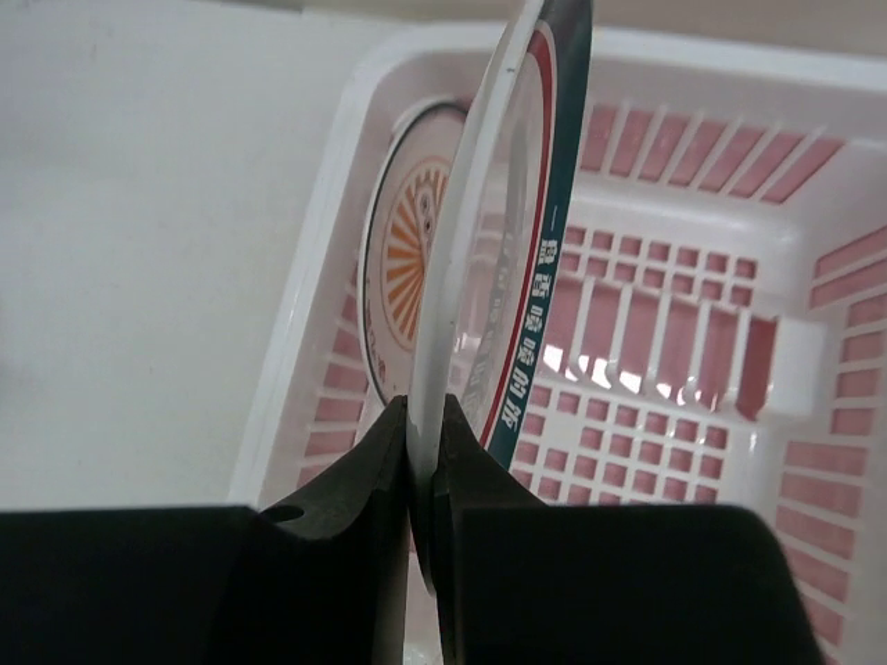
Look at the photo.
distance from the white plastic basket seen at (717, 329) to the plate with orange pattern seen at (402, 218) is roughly 227 mm
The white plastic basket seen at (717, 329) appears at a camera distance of 365 mm.
